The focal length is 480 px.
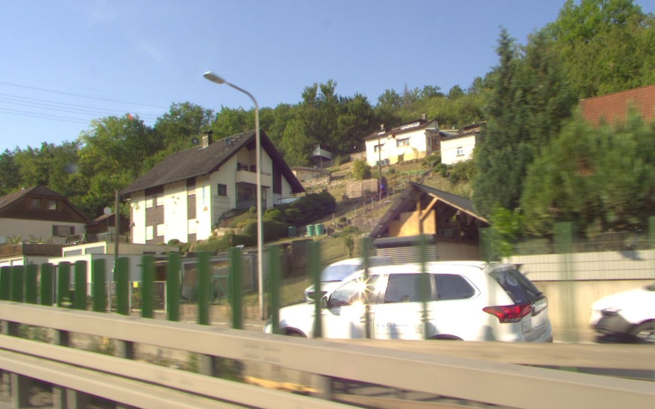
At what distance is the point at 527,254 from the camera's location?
37.1 feet

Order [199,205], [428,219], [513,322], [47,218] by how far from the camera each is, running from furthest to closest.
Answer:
[47,218]
[199,205]
[428,219]
[513,322]

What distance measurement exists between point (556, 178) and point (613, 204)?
133 centimetres

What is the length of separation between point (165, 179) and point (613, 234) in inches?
1611

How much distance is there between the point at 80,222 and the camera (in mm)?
59378

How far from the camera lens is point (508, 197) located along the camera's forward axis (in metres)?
15.5

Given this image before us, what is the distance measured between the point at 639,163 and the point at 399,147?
54956 mm

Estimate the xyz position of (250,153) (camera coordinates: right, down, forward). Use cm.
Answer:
(-749, -478, 4862)

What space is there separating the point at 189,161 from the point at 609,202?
4268cm

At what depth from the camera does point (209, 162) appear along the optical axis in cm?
4352

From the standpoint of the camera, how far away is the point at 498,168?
1573cm

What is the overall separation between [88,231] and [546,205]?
196 ft

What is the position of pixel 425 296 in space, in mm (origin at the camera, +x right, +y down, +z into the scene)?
(937, 833, 4420)

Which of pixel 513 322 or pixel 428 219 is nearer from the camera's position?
pixel 513 322

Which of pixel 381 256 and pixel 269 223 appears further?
pixel 269 223

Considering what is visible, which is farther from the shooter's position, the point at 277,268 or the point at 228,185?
the point at 228,185

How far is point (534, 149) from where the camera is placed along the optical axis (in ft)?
50.1

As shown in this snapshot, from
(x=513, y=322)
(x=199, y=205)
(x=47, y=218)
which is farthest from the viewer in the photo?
(x=47, y=218)

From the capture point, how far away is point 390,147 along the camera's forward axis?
212ft

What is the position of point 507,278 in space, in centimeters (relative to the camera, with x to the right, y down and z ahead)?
(221, 87, 566)

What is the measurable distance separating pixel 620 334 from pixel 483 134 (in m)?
10.8

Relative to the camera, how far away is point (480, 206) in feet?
53.8

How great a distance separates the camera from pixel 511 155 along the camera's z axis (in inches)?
613
